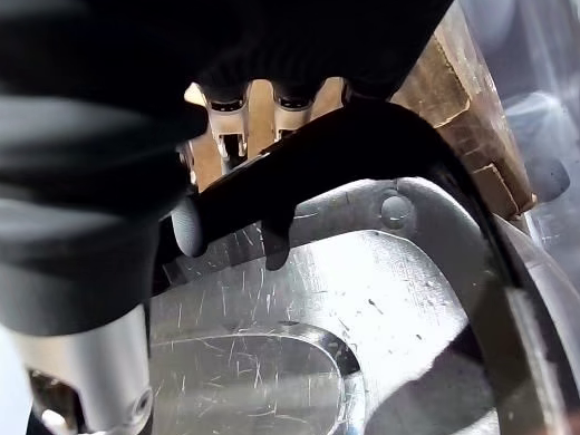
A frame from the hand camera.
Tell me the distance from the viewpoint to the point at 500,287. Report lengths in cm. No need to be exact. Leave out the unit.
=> 12
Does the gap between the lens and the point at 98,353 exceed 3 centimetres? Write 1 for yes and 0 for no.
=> 1
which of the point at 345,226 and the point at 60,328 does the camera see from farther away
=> point at 345,226
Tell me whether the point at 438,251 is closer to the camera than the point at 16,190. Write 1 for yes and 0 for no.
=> 0
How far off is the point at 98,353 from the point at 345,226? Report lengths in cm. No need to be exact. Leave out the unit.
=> 10
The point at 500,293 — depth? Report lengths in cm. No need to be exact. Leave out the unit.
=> 11
